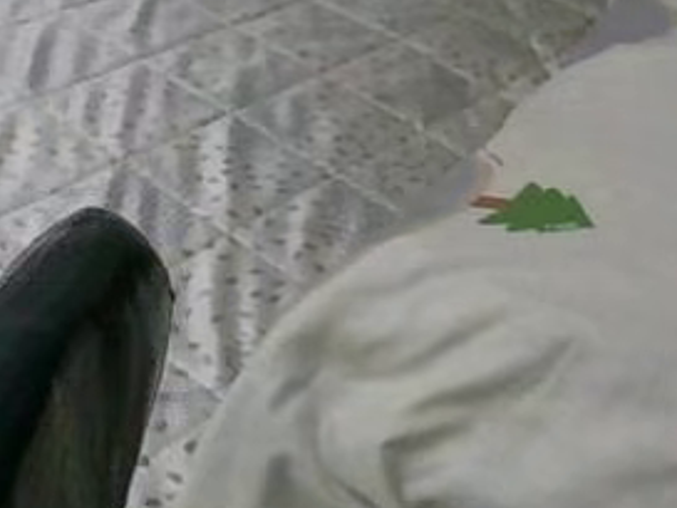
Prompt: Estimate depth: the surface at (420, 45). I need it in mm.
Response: The camera is separated from the surface at (420, 45) by 833 millimeters.

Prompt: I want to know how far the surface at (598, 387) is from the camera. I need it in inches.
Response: Seen from the camera, the surface at (598, 387) lies at a depth of 15.8 inches.

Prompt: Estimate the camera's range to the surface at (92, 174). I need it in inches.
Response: The distance from the camera to the surface at (92, 174) is 25.6 inches.

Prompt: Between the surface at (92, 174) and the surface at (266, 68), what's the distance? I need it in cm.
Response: The surface at (92, 174) and the surface at (266, 68) sit about 18.5 centimeters from each other.

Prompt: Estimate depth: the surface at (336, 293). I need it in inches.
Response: From the lens, the surface at (336, 293) is about 17.6 inches away.

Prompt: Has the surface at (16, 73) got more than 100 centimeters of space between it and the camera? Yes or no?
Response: no

